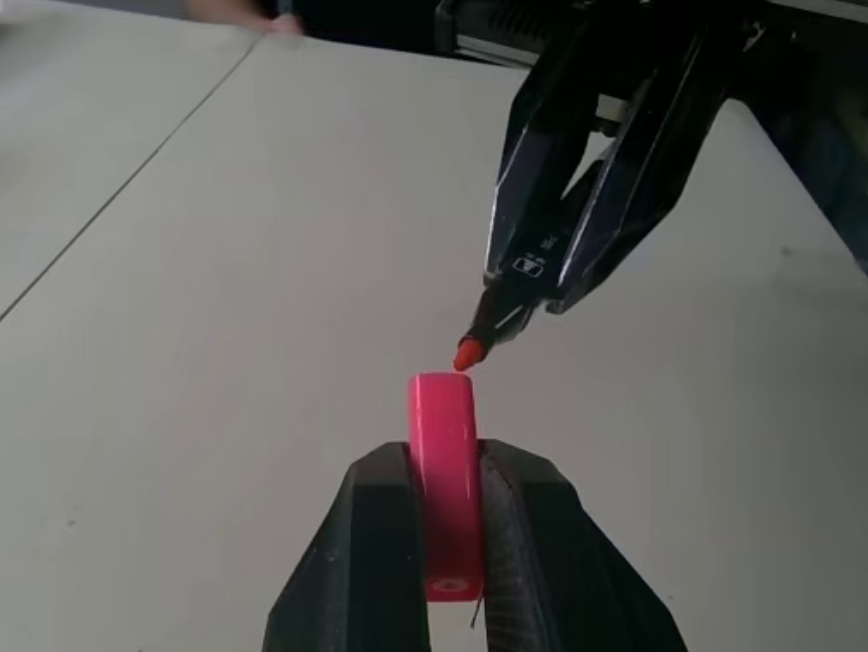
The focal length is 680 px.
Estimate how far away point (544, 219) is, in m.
0.12
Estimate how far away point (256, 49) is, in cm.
50.2
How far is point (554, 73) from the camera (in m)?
0.13
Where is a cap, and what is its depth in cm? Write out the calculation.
Position in the image: (446, 448)
Opposite edges: (438, 372), (453, 600)
Span in pixels = √((453 - 438)² + (600 - 372)²) = 228 px
Real span ≈ 3.2 cm
Depth = focal length × real span / span in pixels = 680 × 3.2 / 228 = 9.5 cm
